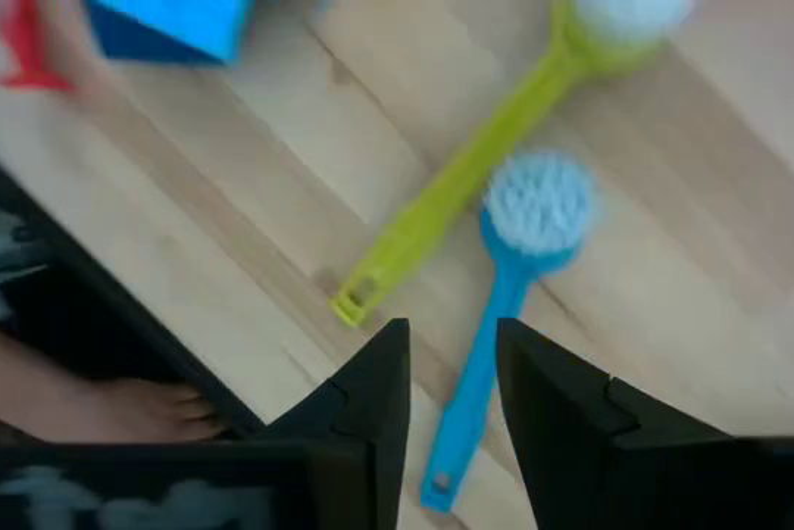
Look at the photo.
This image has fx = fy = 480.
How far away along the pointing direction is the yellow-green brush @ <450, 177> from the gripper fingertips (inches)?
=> 3.6
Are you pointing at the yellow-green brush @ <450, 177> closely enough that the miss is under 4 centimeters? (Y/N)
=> Y
